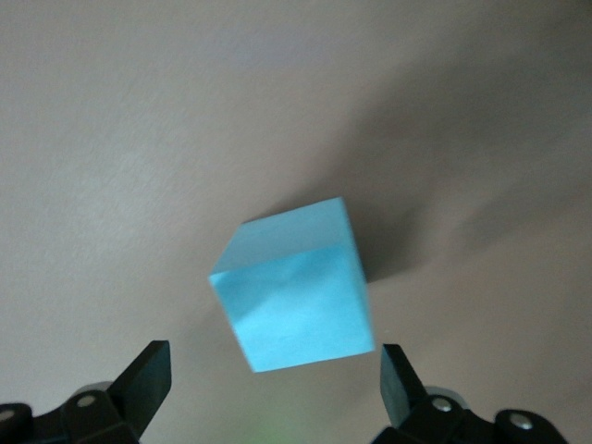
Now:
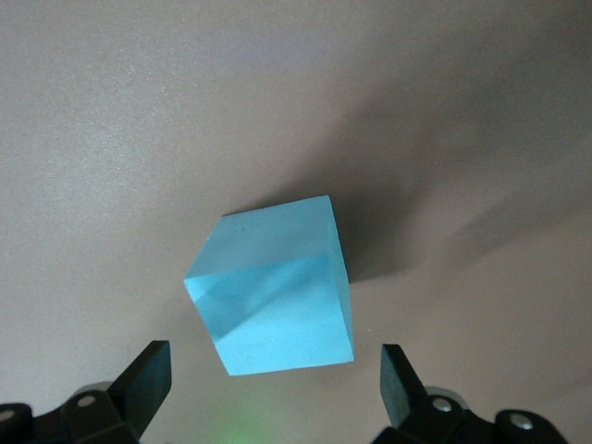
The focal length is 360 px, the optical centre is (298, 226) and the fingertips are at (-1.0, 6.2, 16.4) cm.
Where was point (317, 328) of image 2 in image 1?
[335, 319]
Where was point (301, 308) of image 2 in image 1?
[318, 299]
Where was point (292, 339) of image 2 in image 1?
[312, 331]
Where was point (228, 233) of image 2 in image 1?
[247, 236]
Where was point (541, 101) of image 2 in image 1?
[530, 97]
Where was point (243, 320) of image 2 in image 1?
[264, 314]
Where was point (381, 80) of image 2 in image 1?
[382, 84]
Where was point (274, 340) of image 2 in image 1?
[294, 333]
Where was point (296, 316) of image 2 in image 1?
[314, 308]
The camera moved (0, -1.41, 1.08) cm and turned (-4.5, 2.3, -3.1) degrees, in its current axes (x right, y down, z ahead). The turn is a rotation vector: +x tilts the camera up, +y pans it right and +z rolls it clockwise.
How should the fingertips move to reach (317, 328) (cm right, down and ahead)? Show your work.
Same point in image 1: (335, 319)
Lens distortion: small
Without the rotation = (335, 319) rotated by (4.5, -2.3, 3.1) degrees = (316, 291)
Shift in y = 291 - 328 = -37 px
Pixels from centre = 291 - 226 = 65 px
Depth = (focal length × move down - pixels from centre × move ahead) / shift = (360 × (-1.41) - 65 × 1.08) / (-37) = (-507.6 - 70.2) / (-37) = -577.8 / (-37) = 15.6 cm
Right of the camera = (x - centre x) × depth / focal length = (317 - 298) × 15.6 / 360 = 0.8 cm
Down from the camera = (y - centre y) × depth / focal length = (328 - 226) × 15.6 / 360 = 4.4 cm
From the fingertips = (right, down, depth) - fingertips = (0.8, 4.4, 15.6) - (-1.0, 6.2, 16.4) = (1.8, -1.8, -0.8) cm
Between the fingers? maybe
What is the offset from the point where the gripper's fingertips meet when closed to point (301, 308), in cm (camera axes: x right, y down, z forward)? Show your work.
Same point in image 1: (318, 299)
Lens distortion: small
Without the rotation = (318, 299) rotated by (4.5, -2.3, 3.1) degrees = (300, 270)
Shift in y = 270 - 308 = -38 px
Pixels from centre = 270 - 226 = 44 px
Depth = (focal length × move down - pixels from centre × move ahead) / shift = (360 × (-1.41) - 44 × 1.08) / (-38) = (-507.6 - 47.52) / (-38) = -555.12 / (-38) = 14.6 cm
Right of the camera = (x - centre x) × depth / focal length = (301 - 298) × 14.6 / 360 = 0.1 cm
Down from the camera = (y - centre y) × depth / focal length = (308 - 226) × 14.6 / 360 = 3.3 cm
From the fingertips = (right, down, depth) - fingertips = (0.1, 3.3, 14.6) - (-1.0, 6.2, 16.4) = (1.1, -2.9, -1.8) cm
Between the fingers? no
